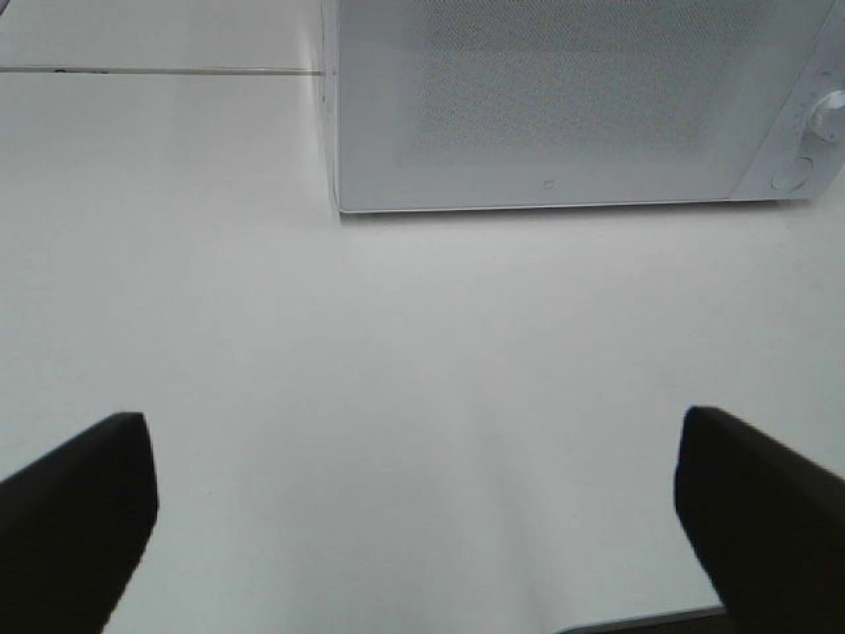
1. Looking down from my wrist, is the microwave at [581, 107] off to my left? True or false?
false
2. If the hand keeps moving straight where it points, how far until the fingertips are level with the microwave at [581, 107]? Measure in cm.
Approx. 39.2 centimetres.
